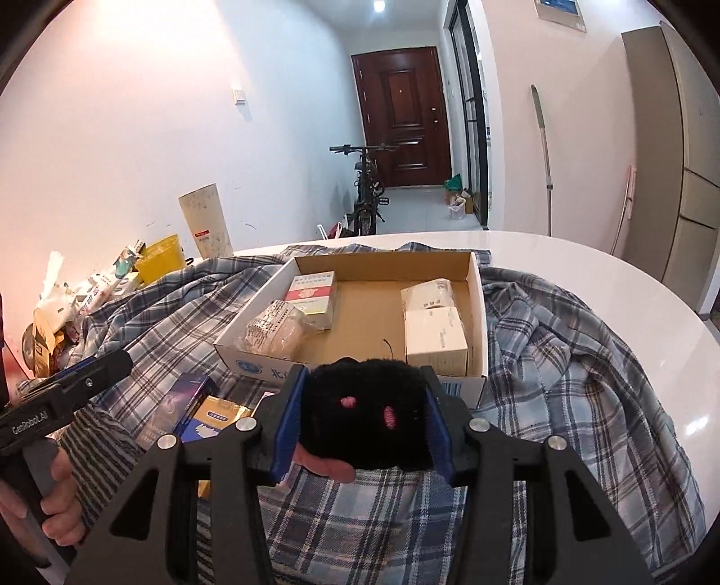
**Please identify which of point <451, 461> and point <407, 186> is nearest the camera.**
point <451, 461>

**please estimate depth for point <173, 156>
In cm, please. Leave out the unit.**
73.5

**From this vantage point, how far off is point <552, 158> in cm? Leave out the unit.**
103.9

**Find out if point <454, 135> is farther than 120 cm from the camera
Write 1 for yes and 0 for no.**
1

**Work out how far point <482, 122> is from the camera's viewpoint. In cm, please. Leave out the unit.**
184.0

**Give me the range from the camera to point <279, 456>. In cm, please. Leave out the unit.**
6.6

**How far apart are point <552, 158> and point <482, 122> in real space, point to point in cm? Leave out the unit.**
112.3

